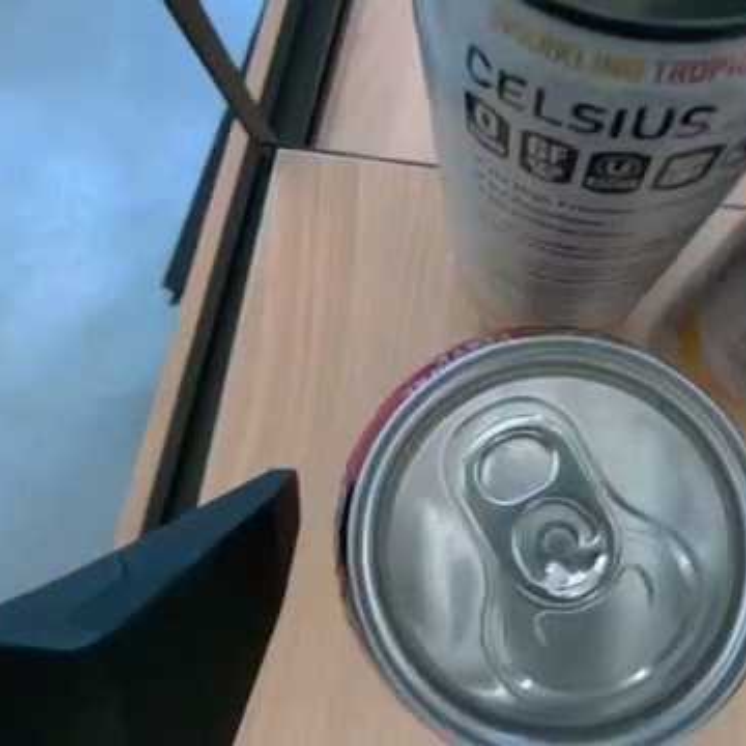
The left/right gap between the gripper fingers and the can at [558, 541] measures 3 mm right.
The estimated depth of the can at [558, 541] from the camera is 84 mm.
